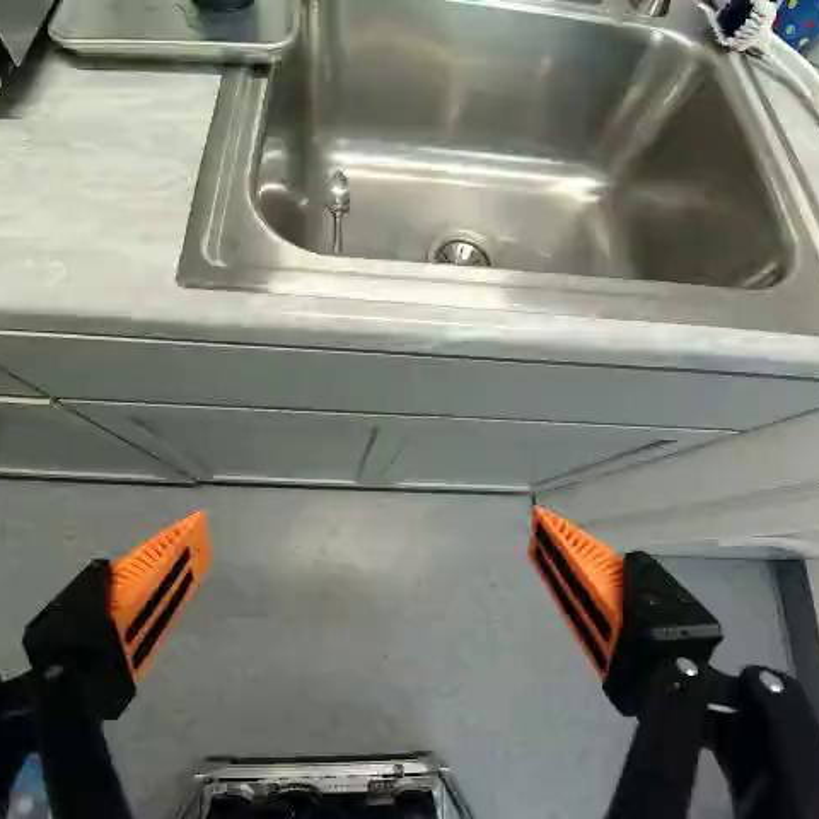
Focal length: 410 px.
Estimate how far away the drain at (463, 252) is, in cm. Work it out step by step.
Physical span ≈ 7.8 cm
Edge pixels: (434, 252), (485, 252)
Span in the image = 485 - 434 = 51 px
Depth = focal length × physical span / span in the image = 410 × 7.8 / 51 = 62.7 cm
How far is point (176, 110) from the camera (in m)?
0.38
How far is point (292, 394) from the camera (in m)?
0.46
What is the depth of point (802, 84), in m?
0.46
